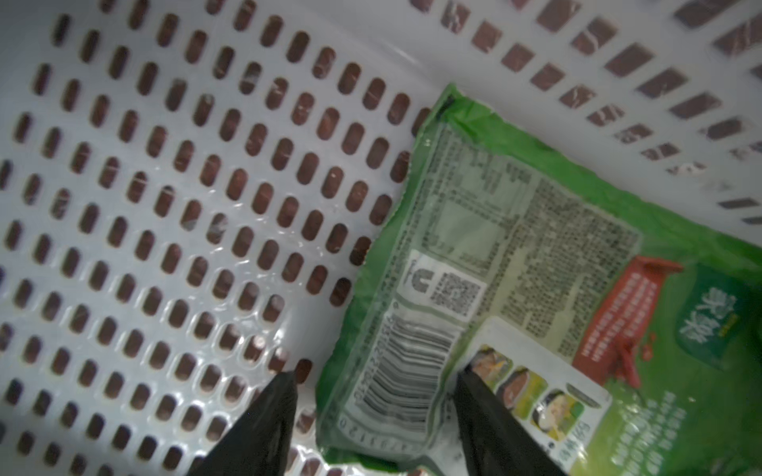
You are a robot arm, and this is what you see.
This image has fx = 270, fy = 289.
Query: Which way, right or left, should you tell someone standing in front of the camera and facing it to turn so the packet seen at <528, 275> is straight ahead?
Options: left | right
Result: left
Query: To push the packet seen at <528, 275> off the farther of the photo's left and right edges, which side of it do I poke, left or right?
Options: left | right
Result: right
